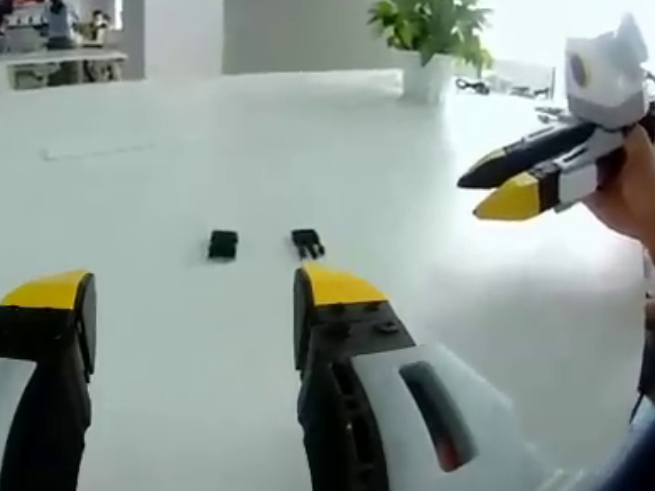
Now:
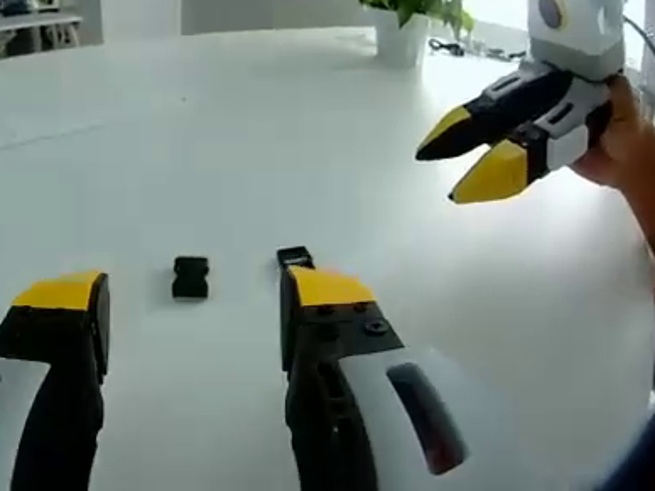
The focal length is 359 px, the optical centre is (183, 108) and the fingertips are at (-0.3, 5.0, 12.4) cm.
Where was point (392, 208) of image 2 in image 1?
[413, 232]
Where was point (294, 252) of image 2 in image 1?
[306, 233]
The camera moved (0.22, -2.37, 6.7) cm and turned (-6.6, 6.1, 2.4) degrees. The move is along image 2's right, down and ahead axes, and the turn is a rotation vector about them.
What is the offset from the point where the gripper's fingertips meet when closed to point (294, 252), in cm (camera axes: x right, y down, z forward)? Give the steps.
In image 1: (306, 233)
Lens distortion: noticeable, but triangulation still works here
Without the rotation = (306, 233) rotated by (6.6, -6.1, -2.4) degrees = (265, 181)
Parallax in y = 181 − 252 = -71 px
Pixels from centre = 181 − 108 = 73 px
Depth = (focal length × move down − pixels from centre × move ahead) ÷ parallax = (359 × (-2.37) − 73 × 6.7) ÷ (-71) = (-850.83 − 489.1) ÷ (-71) = -1339.93 ÷ (-71) = 18.9 cm
Right of the camera ≈ 6.4 cm
Down from the camera ≈ 8.3 cm
From the fingertips = (right, down, depth) − fingertips = (6.4, 8.3, 18.9) − (-0.3, 5.0, 12.4) = (6.7, 3.3, 6.5) cm
Would closing now pinch that exact spot? no
